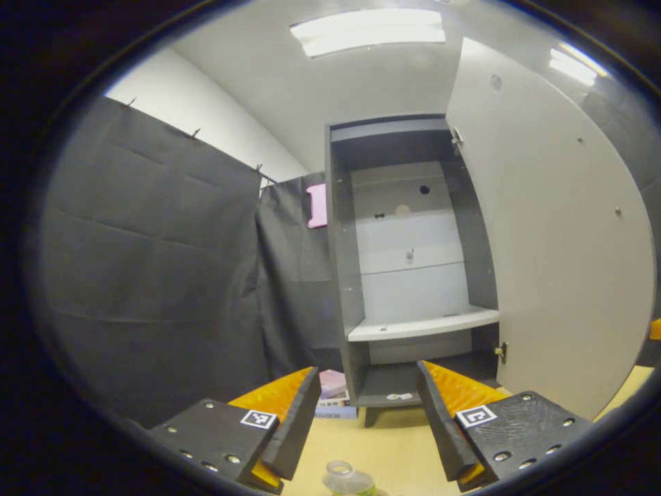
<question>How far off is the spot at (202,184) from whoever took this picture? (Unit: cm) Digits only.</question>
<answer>104.5</answer>
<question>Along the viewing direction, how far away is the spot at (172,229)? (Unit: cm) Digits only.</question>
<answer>83.9</answer>
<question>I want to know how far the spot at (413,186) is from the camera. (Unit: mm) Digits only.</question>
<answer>636</answer>
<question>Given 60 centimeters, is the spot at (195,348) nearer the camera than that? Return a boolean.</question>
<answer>False</answer>
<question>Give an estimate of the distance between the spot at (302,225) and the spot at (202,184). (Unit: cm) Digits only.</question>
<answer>64.8</answer>
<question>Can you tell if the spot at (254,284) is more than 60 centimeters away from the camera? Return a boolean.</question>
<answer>True</answer>
